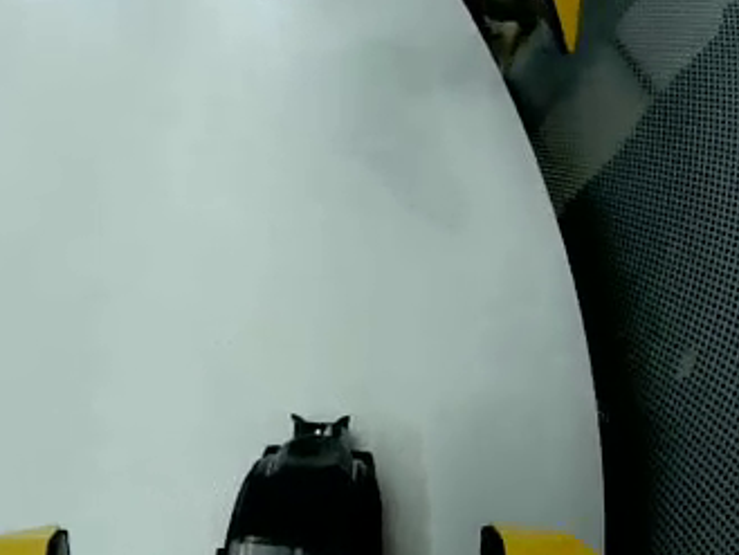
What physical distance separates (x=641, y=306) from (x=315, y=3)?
0.386m

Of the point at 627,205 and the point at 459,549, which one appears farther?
the point at 627,205

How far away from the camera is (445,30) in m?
0.383

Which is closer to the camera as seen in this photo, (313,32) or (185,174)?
(185,174)

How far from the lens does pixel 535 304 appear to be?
0.242m

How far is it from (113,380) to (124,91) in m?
0.255

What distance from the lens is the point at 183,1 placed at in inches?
16.74

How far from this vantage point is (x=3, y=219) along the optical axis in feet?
0.867

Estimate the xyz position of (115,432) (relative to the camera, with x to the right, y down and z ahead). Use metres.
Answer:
(-0.120, 0.074, 0.196)

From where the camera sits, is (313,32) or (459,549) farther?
(313,32)

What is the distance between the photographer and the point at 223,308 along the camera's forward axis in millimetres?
234

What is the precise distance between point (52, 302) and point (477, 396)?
238 mm

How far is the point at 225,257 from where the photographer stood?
250mm

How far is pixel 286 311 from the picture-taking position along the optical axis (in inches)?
9.24

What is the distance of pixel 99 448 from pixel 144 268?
0.103 m

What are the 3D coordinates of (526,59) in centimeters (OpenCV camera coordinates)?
(13.2, -17.6, 34.5)

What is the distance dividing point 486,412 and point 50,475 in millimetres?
215

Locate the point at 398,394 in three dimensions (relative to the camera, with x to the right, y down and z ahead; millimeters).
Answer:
(14, 53, 215)

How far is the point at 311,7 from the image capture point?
403mm

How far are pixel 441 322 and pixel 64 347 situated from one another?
0.660 ft

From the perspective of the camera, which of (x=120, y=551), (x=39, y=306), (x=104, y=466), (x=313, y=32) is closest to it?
(x=120, y=551)

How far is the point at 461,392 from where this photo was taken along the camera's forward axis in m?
0.217

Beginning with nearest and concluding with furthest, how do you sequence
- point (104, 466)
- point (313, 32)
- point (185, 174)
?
point (104, 466), point (185, 174), point (313, 32)
